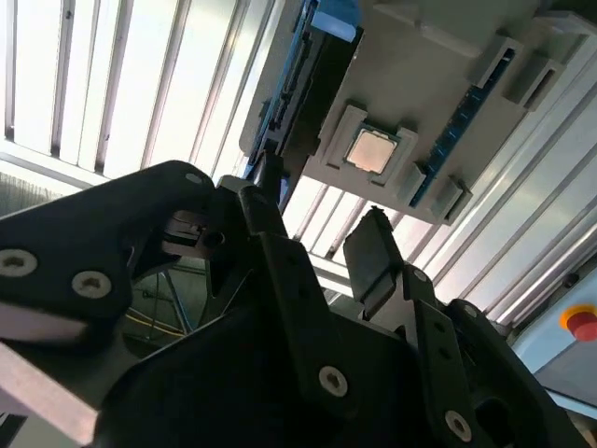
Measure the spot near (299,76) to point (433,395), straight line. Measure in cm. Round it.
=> 12 cm.
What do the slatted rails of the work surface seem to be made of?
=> They seem to be made of metal, probably aluminium.
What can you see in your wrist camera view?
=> Black gripper fingers, a grey fixture, a square chip, slatted metal surface, red button
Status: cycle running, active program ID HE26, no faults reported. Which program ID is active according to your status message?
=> The active program ID is HE26.
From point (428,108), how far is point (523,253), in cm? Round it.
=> 20 cm.
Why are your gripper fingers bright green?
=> They aren't green; they're black.
